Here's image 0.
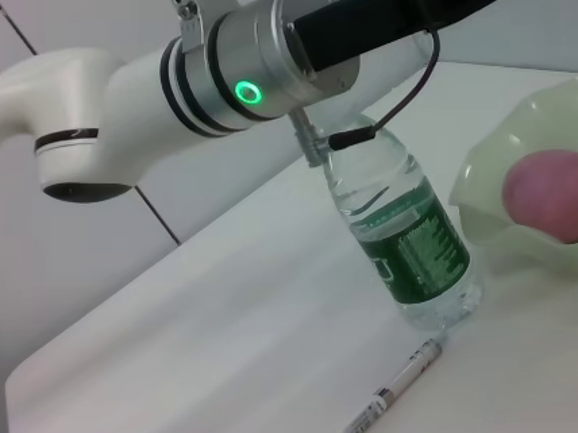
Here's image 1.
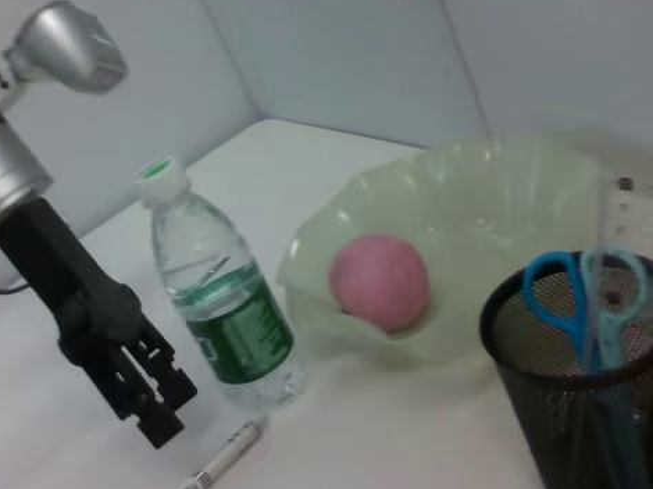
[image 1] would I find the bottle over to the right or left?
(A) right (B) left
(B)
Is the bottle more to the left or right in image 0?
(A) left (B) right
(B)
